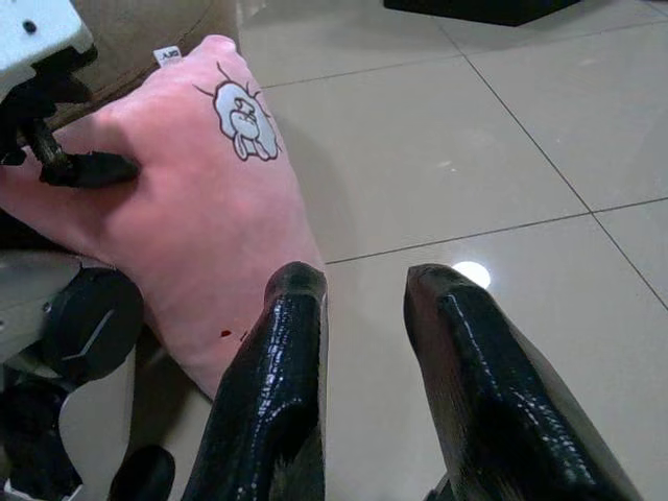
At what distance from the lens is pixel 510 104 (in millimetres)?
865

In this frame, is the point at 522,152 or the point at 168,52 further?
the point at 522,152

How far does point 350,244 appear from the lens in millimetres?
679

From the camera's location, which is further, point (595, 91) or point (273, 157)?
point (595, 91)

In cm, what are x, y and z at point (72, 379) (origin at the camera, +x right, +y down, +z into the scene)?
(-20.4, 10.5, 32.8)

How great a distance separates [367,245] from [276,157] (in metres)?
0.28

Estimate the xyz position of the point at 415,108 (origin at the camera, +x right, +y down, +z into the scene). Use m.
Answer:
(0.169, -0.285, 0.881)

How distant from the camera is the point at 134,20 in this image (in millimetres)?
389

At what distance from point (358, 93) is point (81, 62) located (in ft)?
2.51

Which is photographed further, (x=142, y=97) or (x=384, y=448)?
(x=384, y=448)

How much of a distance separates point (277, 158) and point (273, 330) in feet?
1.29

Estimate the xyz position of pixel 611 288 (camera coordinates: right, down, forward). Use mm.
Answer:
(391, 62, 596)

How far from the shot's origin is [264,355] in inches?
2.49

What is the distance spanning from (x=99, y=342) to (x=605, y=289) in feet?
2.05

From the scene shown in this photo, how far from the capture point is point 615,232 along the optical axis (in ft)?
2.17

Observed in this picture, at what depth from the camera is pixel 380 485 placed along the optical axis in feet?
1.49

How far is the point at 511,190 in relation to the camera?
2.402 feet

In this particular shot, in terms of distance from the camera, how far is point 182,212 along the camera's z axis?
349 mm

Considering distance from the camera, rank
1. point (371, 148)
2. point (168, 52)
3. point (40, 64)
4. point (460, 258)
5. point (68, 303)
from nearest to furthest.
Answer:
point (40, 64) → point (68, 303) → point (168, 52) → point (460, 258) → point (371, 148)

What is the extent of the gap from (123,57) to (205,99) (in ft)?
0.31

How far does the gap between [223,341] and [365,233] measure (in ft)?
1.10

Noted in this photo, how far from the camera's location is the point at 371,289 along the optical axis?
62.0 cm

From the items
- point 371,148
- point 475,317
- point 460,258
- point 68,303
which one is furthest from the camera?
point 371,148
